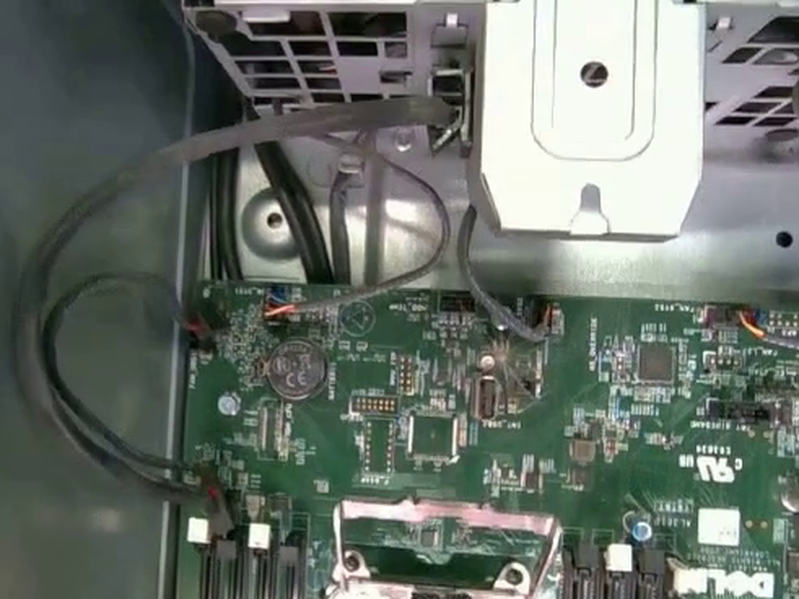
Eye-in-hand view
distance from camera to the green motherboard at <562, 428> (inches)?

8.7 inches

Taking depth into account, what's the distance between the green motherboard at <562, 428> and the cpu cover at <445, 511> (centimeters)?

4.9 centimeters

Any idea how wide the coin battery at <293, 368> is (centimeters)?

2.2 centimeters

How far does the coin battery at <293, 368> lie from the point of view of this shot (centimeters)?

22.3 centimeters

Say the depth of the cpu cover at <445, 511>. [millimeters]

222 millimeters

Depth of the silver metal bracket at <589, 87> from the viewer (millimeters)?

144 millimeters

